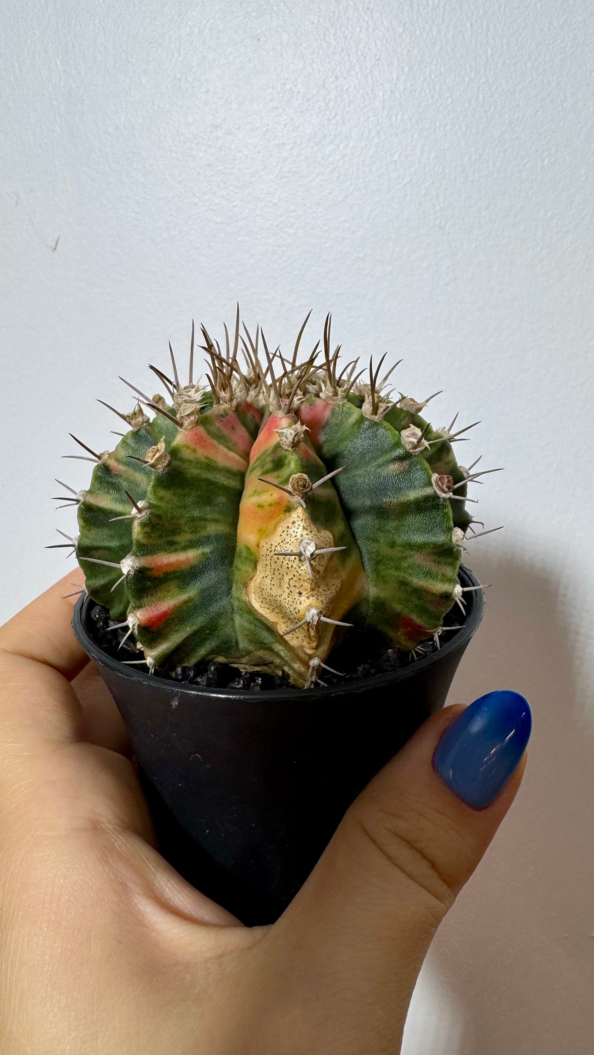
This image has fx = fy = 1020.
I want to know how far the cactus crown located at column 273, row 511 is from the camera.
about 13.9 centimetres
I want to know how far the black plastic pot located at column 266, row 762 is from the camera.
about 14.8 centimetres
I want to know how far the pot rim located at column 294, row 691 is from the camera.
about 13.9 centimetres
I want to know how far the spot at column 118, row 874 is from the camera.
about 14.5 centimetres
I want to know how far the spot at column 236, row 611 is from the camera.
about 14.8 centimetres
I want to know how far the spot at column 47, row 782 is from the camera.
about 16.0 centimetres
